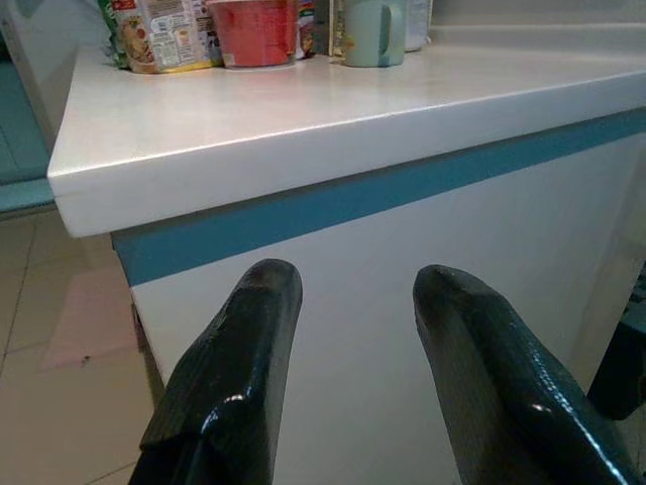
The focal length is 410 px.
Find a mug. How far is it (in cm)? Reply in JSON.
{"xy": [375, 22], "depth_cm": 49.5}
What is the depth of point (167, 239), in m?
0.244
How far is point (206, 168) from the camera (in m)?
0.220
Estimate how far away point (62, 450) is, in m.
0.891
